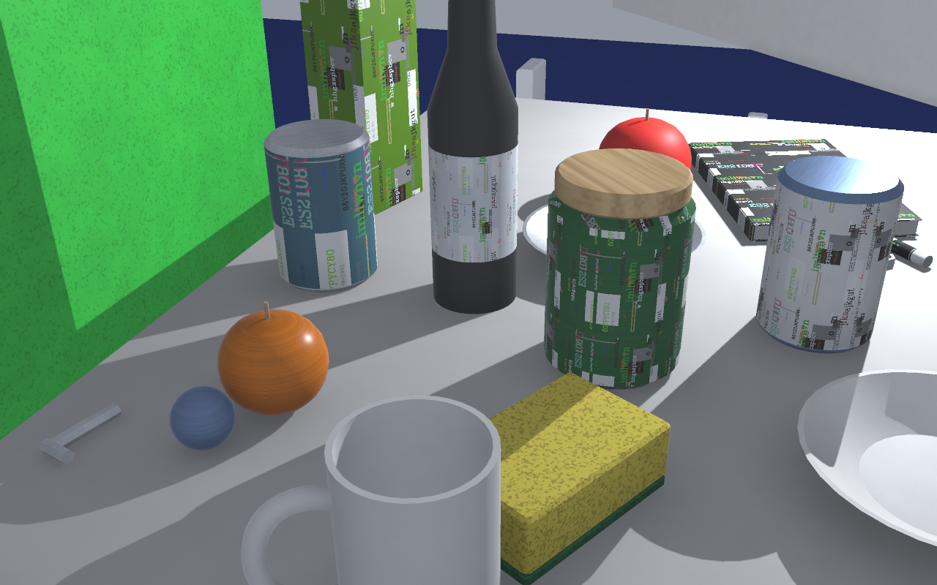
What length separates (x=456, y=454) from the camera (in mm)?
401

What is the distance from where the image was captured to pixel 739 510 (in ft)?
1.531

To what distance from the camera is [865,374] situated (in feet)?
1.735

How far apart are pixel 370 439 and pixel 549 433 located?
0.344 ft

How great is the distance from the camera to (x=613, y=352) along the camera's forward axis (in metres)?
0.544

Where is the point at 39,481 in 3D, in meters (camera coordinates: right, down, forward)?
(-0.228, 0.100, 0.493)

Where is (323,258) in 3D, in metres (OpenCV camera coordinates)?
(-0.103, -0.024, 0.662)

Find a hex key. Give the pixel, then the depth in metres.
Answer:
(77,433), 0.522 metres

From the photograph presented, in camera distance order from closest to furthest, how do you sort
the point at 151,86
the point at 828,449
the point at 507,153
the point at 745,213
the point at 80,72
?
the point at 828,449 → the point at 507,153 → the point at 745,213 → the point at 80,72 → the point at 151,86

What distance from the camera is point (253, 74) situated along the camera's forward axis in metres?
1.193

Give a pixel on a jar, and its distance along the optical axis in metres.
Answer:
(618, 265), 0.517 metres

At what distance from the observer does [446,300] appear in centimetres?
65.1

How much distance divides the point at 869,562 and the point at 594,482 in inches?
5.27

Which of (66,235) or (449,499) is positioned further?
(66,235)

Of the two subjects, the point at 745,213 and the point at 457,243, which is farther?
the point at 745,213

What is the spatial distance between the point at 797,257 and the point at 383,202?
14.48 inches

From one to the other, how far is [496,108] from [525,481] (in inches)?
10.15

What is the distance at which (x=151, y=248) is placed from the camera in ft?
3.430

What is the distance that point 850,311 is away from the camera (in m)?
0.578
